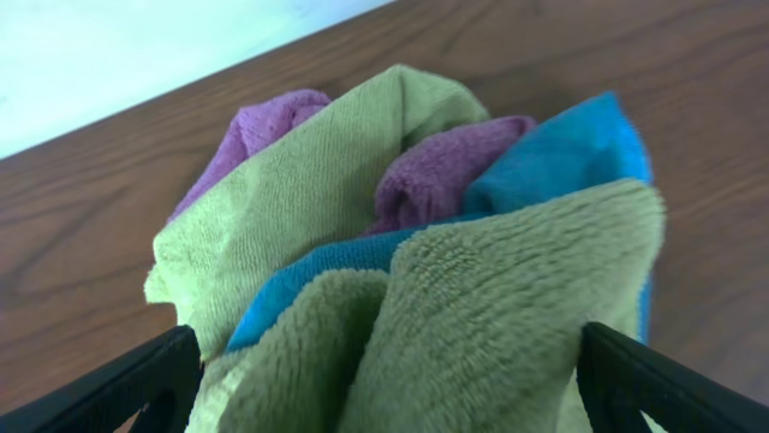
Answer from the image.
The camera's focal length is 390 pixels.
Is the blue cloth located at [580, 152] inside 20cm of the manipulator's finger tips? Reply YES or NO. YES.
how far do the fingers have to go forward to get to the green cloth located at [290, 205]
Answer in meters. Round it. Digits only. 0.09
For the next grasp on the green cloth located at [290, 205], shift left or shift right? left
